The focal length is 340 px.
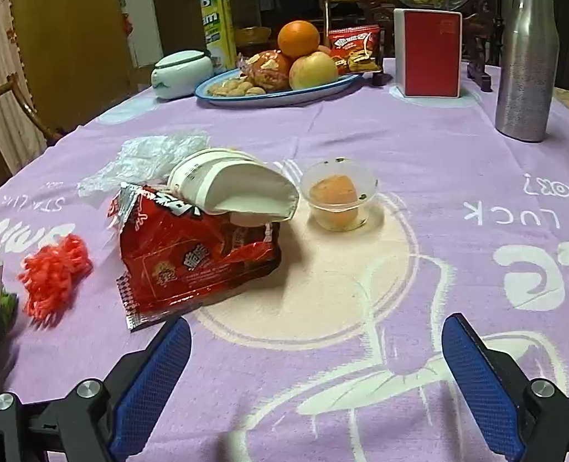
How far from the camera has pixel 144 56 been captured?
2.304 meters

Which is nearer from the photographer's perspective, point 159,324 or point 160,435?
point 160,435

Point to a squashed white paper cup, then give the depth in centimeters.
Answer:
(233, 187), 18.6 centimeters

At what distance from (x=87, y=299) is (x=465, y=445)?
25.0 cm

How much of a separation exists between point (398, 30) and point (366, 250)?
16.47 inches

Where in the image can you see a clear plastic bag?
(150,159)

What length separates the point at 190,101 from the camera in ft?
1.994

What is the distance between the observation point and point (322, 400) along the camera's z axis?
14.4 cm

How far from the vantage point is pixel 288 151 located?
0.353 meters

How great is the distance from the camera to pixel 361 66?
52.1 centimetres

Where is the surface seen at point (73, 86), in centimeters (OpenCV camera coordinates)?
(-144.1, -94.4, 181.5)

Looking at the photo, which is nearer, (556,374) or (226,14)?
(556,374)

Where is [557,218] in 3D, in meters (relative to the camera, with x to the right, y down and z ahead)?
(0.218, -0.009, 0.210)

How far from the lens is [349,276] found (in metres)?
0.204

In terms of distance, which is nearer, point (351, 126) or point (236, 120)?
point (351, 126)

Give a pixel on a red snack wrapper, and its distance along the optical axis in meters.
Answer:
(195, 259), 0.195 meters

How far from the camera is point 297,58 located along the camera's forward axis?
51.6 centimetres

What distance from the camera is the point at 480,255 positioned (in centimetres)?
19.8

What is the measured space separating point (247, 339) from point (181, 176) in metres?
0.101

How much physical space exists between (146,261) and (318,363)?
109 mm

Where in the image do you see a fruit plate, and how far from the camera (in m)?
(278,97), 0.475 m
